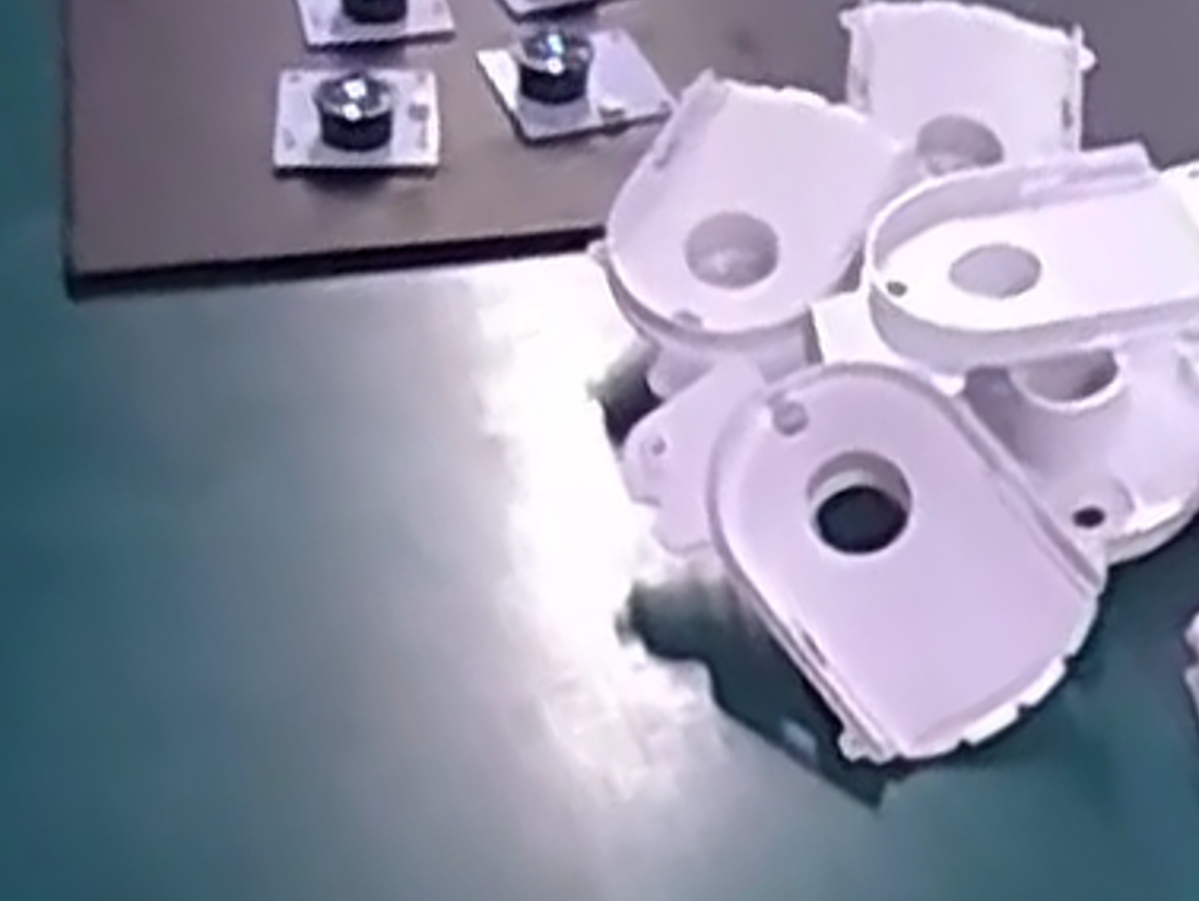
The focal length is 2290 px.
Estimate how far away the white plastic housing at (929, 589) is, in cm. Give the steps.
Edge pixels: (751, 401), (1017, 721)
True span ≈ 9.4 cm
Span in the image = √((1017 − 751)² + (721 − 401)²) = 416 px
Depth = focal length × true span / span in the image = 2290 × 9.4 / 416 = 51.7 cm
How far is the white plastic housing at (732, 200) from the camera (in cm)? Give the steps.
Edge pixels: (823, 98), (659, 344)
True span ≈ 7.6 cm
Span in the image = √((823 − 659)² + (344 − 98)²) = 296 px
Depth = focal length × true span / span in the image = 2290 × 7.6 / 296 = 58.8 cm
